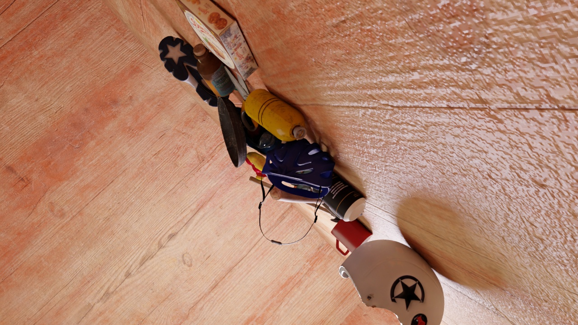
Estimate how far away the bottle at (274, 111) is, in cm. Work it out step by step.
Edges: (243, 102), (296, 139)
Actual span across the line of sight ≈ 13.3 cm
Apparent span = √((296 − 243)² + (139 − 102)²) = 65 px
Focal length ≈ 410 px
Distance from the camera = focal length × actual span ÷ apparent span = 410 × 13.3 ÷ 65 = 83.9 cm
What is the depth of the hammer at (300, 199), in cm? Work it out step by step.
Edges: (269, 193), (330, 211)
Actual span across the line of sight ≈ 18.2 cm
Apparent span = √((330 − 269)² + (211 − 193)²) = 64 px
Distance from the camera = focal length × actual span ÷ apparent span = 410 × 18.2 ÷ 64 = 116.6 cm
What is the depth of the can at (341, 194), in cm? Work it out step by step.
Edges: (330, 187), (363, 212)
Actual span across the line of sight ≈ 9.9 cm
Apparent span = √((363 − 330)² + (212 − 187)²) = 41 px
Distance from the camera = focal length × actual span ÷ apparent span = 410 × 9.9 ÷ 41 = 99.0 cm
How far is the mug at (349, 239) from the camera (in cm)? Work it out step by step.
Edges: (336, 248), (362, 223)
Actual span across the line of sight ≈ 11.3 cm
Apparent span = √((362 − 336)² + (248 − 223)²) = 36 px
Distance from the camera = focal length × actual span ÷ apparent span = 410 × 11.3 ÷ 36 = 128.7 cm
